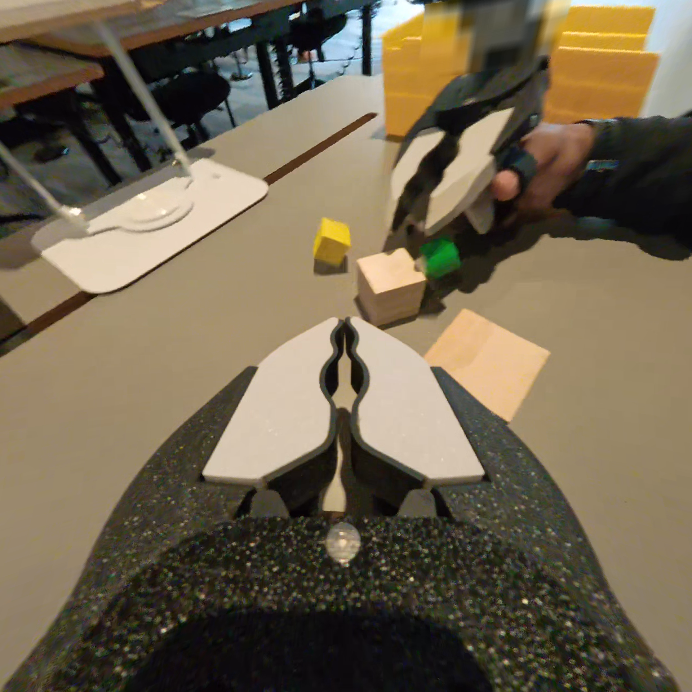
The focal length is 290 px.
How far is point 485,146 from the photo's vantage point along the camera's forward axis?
0.595 ft

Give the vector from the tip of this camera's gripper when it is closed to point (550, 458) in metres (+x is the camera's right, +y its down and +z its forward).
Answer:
(0.122, 0.077, 0.029)

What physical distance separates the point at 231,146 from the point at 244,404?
49.1 cm

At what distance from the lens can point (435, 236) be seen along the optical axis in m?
0.293

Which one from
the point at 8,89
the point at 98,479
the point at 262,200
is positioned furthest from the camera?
the point at 8,89

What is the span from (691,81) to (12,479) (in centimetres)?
104.5

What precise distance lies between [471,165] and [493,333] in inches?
4.19

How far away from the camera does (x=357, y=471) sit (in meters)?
0.076

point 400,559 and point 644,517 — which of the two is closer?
point 400,559

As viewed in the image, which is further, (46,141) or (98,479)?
(46,141)

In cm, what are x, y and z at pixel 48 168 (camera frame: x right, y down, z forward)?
(-224.0, -134.1, 218.8)

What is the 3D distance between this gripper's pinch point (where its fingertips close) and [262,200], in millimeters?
277

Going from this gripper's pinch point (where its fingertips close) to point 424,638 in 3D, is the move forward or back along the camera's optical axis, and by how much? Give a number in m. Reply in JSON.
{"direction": "back", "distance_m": 0.104}

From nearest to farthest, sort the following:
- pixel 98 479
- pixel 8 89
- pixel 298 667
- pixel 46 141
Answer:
pixel 298 667 < pixel 98 479 < pixel 8 89 < pixel 46 141

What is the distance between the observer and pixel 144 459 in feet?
0.597

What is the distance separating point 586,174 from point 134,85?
453mm

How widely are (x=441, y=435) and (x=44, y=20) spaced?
42.2 cm

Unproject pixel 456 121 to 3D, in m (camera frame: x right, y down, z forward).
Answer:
(0.083, -0.168, 0.217)

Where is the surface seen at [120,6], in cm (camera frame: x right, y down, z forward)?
(-20.3, -30.7, 26.2)

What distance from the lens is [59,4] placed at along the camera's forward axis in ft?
0.766

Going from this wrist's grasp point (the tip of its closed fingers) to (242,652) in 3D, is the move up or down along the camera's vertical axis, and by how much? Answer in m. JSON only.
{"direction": "down", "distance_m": 0.051}

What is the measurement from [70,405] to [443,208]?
0.288 metres

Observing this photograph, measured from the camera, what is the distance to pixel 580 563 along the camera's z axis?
0.052m

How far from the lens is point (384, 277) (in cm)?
21.0

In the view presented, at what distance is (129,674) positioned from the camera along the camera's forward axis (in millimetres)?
37

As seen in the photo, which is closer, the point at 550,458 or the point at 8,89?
the point at 550,458

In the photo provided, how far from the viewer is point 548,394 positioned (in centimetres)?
19.5
